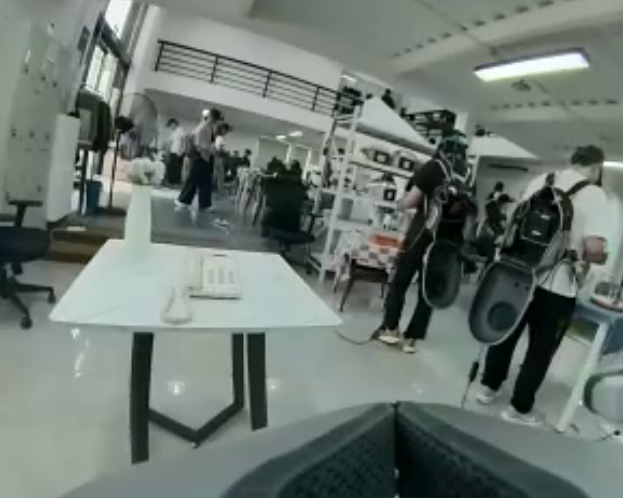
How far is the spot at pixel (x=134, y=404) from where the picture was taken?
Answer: 35.4 in
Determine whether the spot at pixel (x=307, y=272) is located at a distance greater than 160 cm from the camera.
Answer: yes
